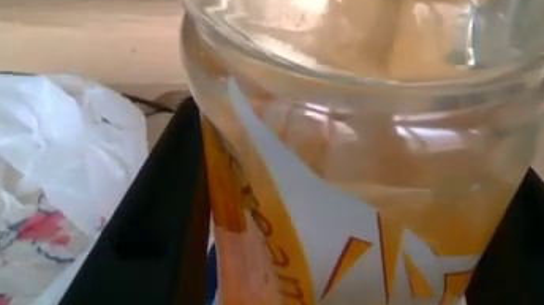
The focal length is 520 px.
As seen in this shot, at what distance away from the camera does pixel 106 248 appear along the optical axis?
8.1 cm

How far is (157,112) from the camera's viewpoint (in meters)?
0.563

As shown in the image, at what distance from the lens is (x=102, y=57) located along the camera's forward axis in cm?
59.7

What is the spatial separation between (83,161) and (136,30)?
20.0 cm

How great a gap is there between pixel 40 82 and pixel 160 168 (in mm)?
402

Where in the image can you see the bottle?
(378, 154)

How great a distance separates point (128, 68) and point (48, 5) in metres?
0.108

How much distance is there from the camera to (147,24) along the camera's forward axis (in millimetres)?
564

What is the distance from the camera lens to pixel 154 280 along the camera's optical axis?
77 mm

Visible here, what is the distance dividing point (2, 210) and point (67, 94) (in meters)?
0.112

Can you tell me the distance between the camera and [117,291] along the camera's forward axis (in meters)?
0.075

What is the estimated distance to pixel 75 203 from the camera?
0.430 meters

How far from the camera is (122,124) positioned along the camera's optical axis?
422 millimetres

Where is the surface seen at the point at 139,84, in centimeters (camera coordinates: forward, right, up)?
(60.9, -15.3, 8.1)

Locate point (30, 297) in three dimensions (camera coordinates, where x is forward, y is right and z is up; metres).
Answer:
(0.378, -0.170, -0.102)
